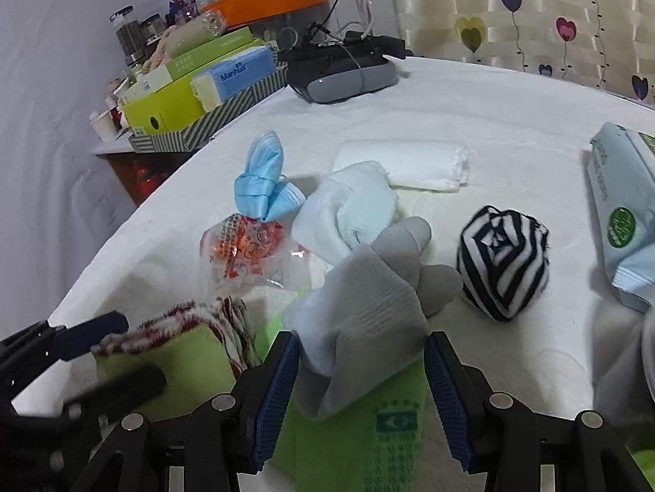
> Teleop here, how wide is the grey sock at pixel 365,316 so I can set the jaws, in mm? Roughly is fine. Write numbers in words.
forty-nine millimetres
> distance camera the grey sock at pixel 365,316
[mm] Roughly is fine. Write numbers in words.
one hundred twelve millimetres
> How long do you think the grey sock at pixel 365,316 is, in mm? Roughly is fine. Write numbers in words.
sixty-nine millimetres
